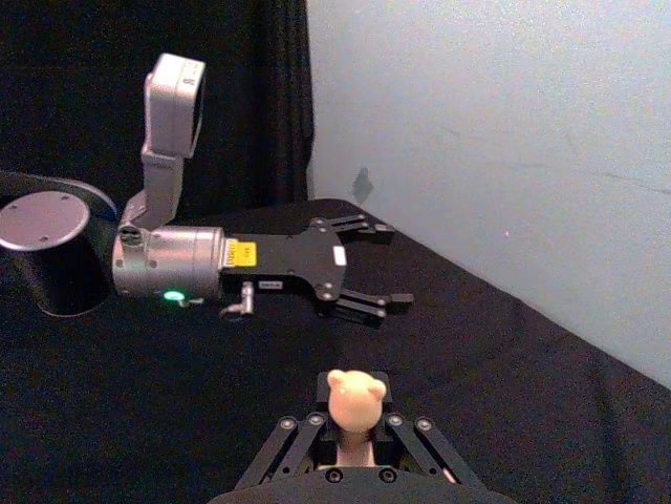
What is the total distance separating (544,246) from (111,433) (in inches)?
18.87

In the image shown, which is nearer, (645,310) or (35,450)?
(35,450)

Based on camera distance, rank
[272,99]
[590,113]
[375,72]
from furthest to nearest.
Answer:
1. [272,99]
2. [375,72]
3. [590,113]

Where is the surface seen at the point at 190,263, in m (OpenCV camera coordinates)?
(-0.105, 0.008, 0.304)

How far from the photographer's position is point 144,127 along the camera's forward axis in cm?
81.0

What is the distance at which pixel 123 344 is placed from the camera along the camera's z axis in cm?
42.2

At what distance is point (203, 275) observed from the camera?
1.007 ft

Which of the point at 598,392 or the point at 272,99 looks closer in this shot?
the point at 598,392

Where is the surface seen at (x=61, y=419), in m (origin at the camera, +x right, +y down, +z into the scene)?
(-0.220, 0.136, 0.332)

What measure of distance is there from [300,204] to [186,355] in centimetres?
48.0

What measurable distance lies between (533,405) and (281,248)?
264 millimetres

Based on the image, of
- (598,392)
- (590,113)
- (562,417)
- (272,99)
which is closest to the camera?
(562,417)

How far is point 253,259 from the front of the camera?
12.67 inches

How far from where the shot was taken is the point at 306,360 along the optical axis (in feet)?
1.364

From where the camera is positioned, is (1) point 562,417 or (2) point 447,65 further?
(2) point 447,65

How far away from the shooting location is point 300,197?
100.0 centimetres

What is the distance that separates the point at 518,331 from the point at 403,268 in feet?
0.604

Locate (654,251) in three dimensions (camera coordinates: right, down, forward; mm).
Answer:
(303, -1, 385)

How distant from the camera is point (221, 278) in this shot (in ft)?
1.036

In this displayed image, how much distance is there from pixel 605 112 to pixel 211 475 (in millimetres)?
473

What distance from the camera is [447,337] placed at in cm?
45.5

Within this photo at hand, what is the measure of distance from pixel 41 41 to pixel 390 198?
2.142 feet

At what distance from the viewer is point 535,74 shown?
0.454 meters
